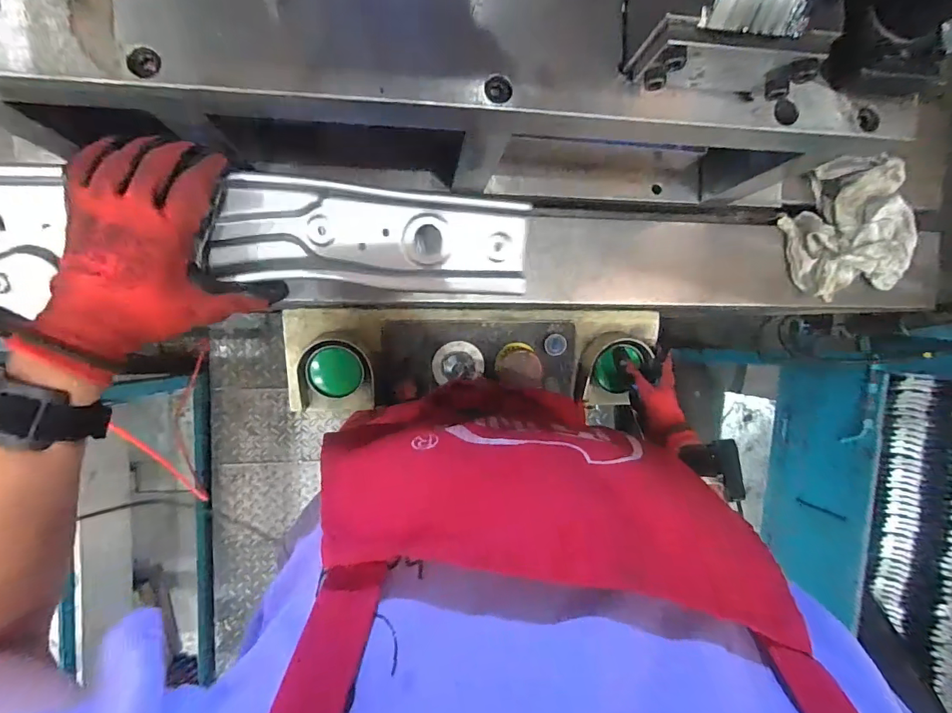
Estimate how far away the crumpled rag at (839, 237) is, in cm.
61.5
